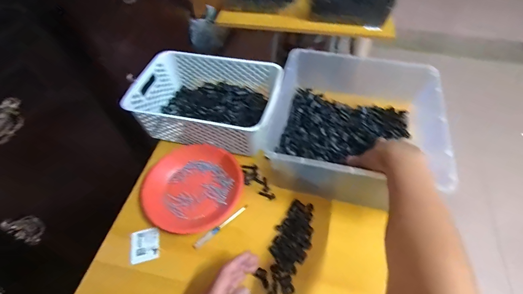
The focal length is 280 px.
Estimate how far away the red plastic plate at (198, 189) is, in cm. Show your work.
Edge pixels: (140, 189), (242, 189)
Physical size across the view ≈ 20.7 cm
Size in pixels = 242 - 140 = 102 px
Depth = focal length · physical size / size in pixels = 280 · 20.7 / 102 = 56.8 cm
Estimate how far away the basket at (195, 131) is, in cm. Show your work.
Edge pixels: (131, 84), (273, 110)
Physical size across the view ≈ 33.9 cm
Size in pixels = √((273 - 131)² + (110 - 84)²) = 144 px
Depth = focal length · physical size / size in pixels = 280 · 33.9 / 144 = 65.9 cm
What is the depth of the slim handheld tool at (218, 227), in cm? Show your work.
Edge pixels: (194, 247), (246, 205)
Physical size across the view ≈ 12.7 cm
Size in pixels = √((246 - 194)² + (247 - 205)²) = 67 px
Depth = focal length · physical size / size in pixels = 280 · 12.7 / 67 = 53.1 cm
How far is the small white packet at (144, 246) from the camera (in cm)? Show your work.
Edge pixels: (144, 229), (144, 262)
Physical size across the view ≈ 6.1 cm
Size in pixels = 262 - 229 = 33 px
Depth = focal length · physical size / size in pixels = 280 · 6.1 / 33 = 51.8 cm
